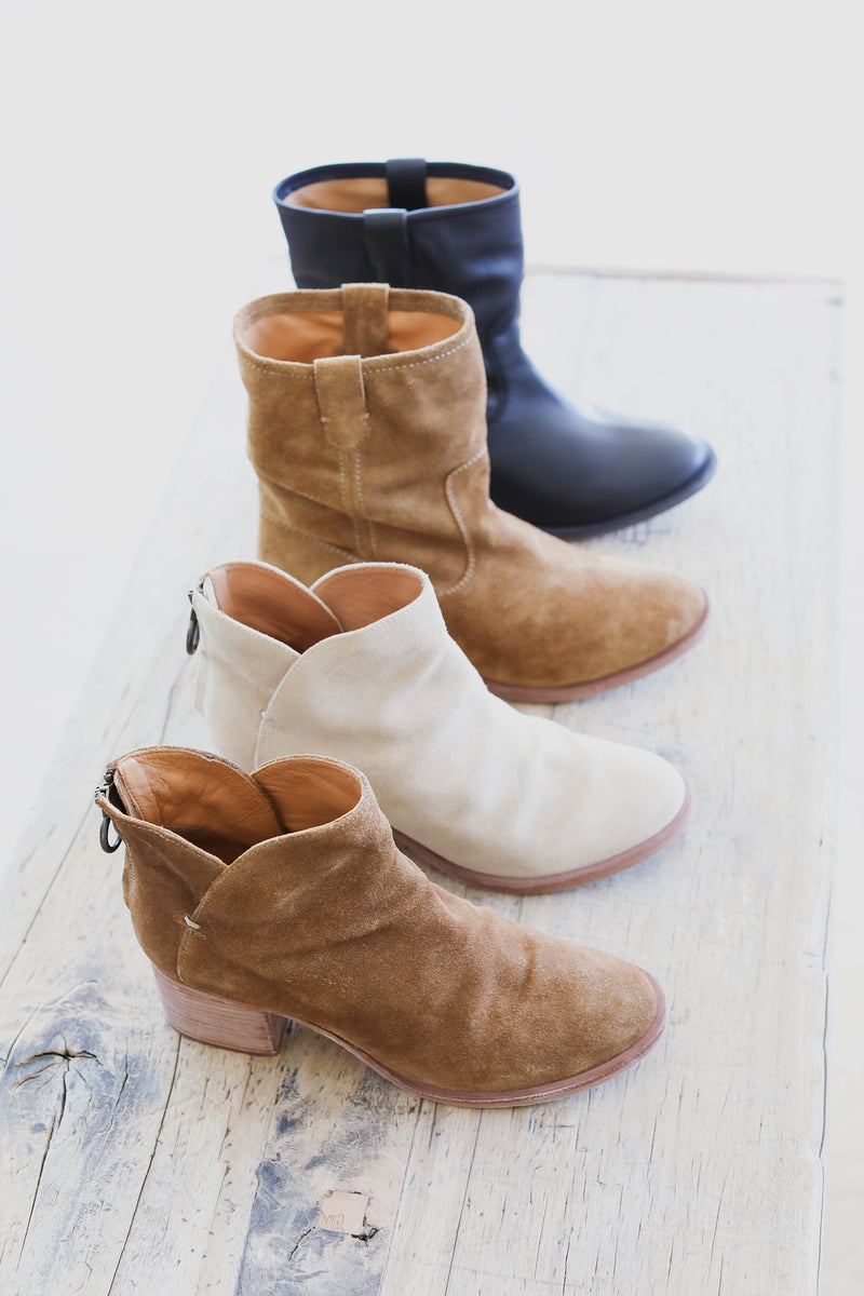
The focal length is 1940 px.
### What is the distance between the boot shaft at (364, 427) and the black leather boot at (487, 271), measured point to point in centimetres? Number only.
16.9

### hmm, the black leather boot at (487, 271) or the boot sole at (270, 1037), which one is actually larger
black leather boot

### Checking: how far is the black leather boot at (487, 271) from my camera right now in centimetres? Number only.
118.2

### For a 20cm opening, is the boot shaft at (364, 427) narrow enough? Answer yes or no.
yes

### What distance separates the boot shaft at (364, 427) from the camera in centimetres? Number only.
107.2

